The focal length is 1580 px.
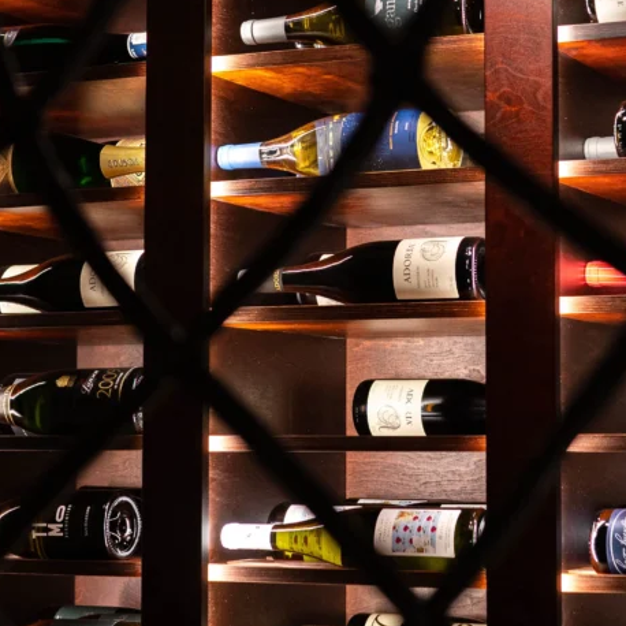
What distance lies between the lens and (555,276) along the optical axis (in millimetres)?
2200

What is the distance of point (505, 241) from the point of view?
7.32ft

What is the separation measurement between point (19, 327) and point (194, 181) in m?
0.41

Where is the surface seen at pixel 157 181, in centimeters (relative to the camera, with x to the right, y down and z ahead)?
(-24, -21, 249)

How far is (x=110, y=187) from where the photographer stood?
8.71 feet

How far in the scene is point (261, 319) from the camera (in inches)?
96.7

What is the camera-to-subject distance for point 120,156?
269 cm

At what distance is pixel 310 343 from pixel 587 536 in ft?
2.17

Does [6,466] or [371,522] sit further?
[6,466]

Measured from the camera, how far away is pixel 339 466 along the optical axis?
2798mm

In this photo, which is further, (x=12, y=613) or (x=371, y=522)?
(x=12, y=613)

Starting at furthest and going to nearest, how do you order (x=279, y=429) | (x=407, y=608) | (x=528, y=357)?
(x=279, y=429) > (x=528, y=357) > (x=407, y=608)

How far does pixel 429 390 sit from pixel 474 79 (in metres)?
0.50

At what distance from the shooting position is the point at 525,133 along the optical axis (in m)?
2.22

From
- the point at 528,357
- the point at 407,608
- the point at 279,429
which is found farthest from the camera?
the point at 279,429

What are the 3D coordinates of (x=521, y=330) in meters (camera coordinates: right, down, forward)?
(0.30, 0.02, 2.22)

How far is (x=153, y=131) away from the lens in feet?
8.20

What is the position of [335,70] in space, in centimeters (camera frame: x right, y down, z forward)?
(4, -38, 247)

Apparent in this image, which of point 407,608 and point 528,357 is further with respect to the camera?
point 528,357

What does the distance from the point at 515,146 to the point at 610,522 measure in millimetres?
558

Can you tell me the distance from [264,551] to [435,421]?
346 mm

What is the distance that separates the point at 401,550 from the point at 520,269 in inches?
18.0

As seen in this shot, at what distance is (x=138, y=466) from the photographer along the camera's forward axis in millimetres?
3047
